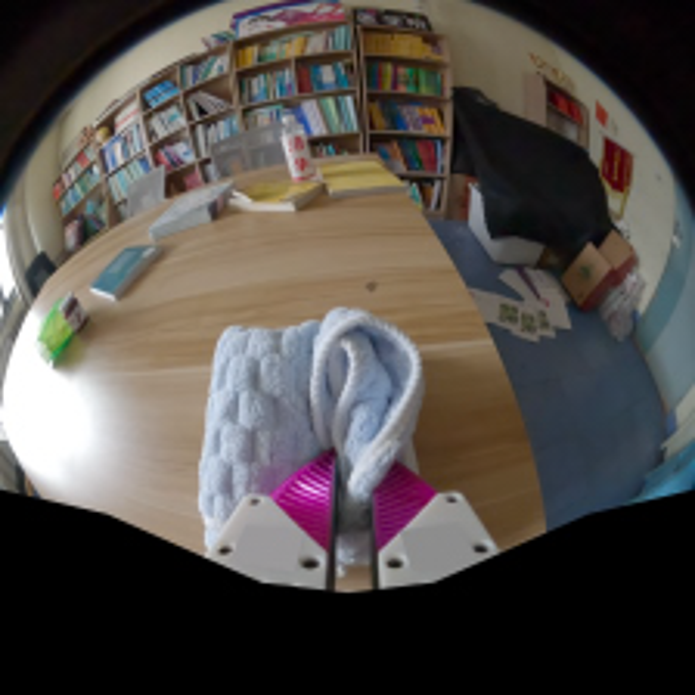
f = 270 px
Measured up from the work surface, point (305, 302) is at 0.0 cm.
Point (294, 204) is 1.7 cm above the work surface.
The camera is 22.8 cm above the work surface.
